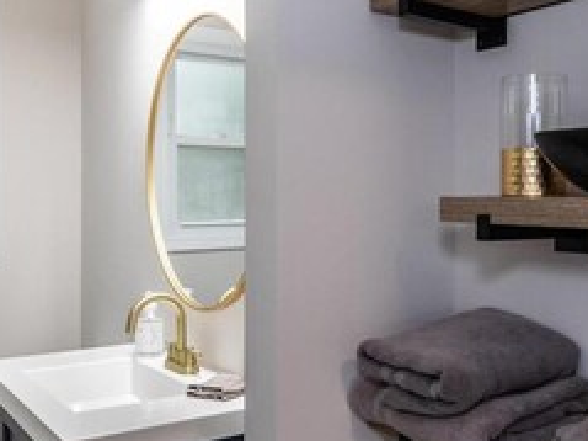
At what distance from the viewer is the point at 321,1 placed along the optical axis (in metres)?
1.12

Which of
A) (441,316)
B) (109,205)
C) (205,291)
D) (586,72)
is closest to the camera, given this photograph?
(586,72)

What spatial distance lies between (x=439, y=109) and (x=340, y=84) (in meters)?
0.19

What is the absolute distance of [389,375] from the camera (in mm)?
1038

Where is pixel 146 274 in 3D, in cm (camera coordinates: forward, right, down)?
(260, -46, 18)

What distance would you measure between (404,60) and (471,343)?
467 mm

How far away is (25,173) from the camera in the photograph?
10.3 feet

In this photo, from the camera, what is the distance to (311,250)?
3.63 ft

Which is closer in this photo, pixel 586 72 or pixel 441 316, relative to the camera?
pixel 586 72

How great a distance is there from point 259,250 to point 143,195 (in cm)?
155

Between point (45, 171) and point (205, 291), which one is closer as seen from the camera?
point (205, 291)

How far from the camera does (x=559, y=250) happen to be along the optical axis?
3.34 feet

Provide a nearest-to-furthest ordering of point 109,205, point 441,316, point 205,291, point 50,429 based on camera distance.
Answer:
point 441,316 → point 50,429 → point 205,291 → point 109,205

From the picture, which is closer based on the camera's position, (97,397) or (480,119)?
(480,119)

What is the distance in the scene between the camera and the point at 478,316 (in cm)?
112

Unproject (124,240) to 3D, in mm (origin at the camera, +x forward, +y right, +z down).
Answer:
(2804, -573, 73)

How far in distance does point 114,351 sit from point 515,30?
1.81m

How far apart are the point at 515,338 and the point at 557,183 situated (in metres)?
0.22

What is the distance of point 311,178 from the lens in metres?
1.10

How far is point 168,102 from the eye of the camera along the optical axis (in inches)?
96.4

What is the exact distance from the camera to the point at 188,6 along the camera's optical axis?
2.35 meters

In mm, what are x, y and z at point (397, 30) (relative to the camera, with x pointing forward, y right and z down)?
(1186, 166, -295)

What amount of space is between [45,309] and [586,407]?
2539 mm
